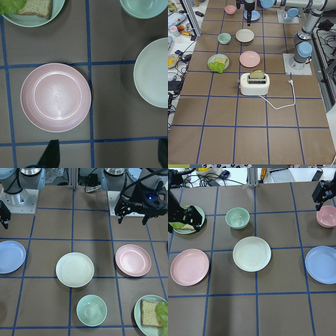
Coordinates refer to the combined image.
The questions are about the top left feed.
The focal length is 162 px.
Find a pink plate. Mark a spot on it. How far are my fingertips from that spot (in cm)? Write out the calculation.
Where the fingertips would meet: at (107, 142), depth ≈ 16.0 cm
Pink plate: at (55, 97), depth ≈ 49.2 cm
Forward = object depth - fingertip depth = 49.2 - 16.0 = 33.2 cm
Right of the fingertips ≈ -13.1 cm
Down from the fingertips ≈ -2.0 cm
Straight-line distance = √(forward² + right² + down²) = √(33.2² + (-13.1)² + (-2.0)²) = 35.7 cm
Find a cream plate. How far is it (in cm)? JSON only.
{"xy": [167, 72], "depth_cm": 48.4}
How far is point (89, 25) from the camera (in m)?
0.470
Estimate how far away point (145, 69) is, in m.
0.480
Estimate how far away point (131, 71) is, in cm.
48.9
